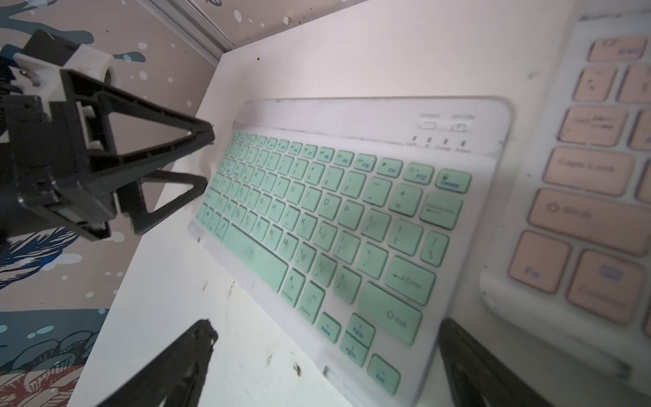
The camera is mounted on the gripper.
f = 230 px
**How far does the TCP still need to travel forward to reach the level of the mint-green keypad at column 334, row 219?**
Around 2.5 inches

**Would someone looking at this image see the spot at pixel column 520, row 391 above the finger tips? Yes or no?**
No

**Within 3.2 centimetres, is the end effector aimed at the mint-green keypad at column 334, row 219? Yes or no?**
Yes

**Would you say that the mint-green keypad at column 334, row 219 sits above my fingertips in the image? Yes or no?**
Yes

